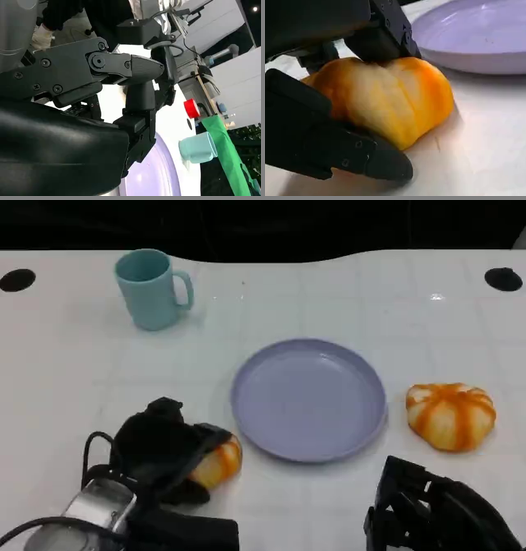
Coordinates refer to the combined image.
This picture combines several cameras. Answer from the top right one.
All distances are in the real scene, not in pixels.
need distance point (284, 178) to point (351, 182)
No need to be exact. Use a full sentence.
The real-world distance between point (284, 178) and point (351, 182) is approximately 2in.
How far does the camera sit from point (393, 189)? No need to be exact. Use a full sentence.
The camera sees point (393, 189) at a depth of 5in.
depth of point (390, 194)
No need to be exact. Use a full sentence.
Along the camera's viewing axis, point (390, 194) is 5in out.
